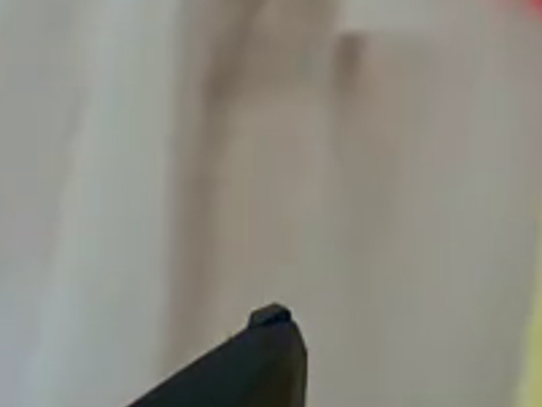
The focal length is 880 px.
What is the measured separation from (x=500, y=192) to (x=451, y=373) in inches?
2.03

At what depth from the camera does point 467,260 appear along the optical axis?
0.775 ft

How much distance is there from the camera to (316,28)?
27.3 cm

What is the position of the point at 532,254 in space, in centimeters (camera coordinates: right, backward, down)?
(7.1, -22.9, 1.4)

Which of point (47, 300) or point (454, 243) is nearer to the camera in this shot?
point (454, 243)

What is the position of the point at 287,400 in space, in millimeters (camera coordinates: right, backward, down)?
(2, -95, 21)

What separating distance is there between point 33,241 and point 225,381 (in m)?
0.220

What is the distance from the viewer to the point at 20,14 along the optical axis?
32.1 cm

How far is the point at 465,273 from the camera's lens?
0.236 meters

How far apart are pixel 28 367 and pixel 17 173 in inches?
2.53

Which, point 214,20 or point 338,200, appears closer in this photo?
point 338,200

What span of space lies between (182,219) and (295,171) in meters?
0.039

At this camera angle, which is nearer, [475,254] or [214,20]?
[475,254]

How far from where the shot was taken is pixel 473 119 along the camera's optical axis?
24.5cm

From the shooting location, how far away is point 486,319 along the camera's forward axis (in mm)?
230

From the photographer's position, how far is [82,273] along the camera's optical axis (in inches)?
11.18

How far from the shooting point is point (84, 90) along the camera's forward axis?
0.302 m

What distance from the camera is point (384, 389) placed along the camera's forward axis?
0.237 m

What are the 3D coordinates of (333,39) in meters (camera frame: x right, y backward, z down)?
(0.020, -0.270, -0.051)

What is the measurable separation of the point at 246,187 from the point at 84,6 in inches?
3.68

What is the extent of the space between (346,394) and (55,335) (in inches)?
3.79
